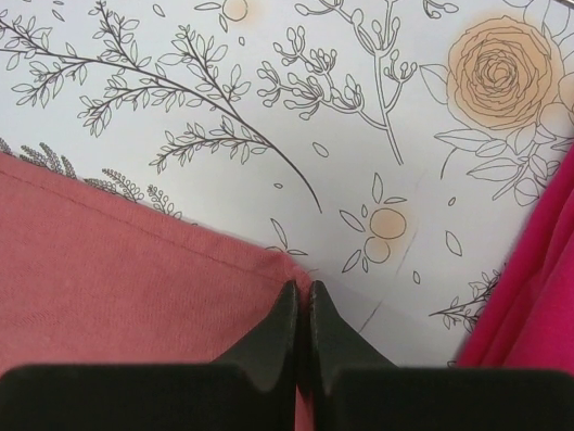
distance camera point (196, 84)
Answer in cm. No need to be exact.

It's roughly 16cm from the lens.

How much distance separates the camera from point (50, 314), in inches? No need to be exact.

Somewhere near 6in.

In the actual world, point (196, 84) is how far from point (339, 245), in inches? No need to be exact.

About 3in apart.

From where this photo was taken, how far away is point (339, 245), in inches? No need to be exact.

Maybe 6in.

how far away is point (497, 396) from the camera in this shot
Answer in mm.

Its depth is about 31mm.

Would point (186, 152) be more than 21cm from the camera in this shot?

no

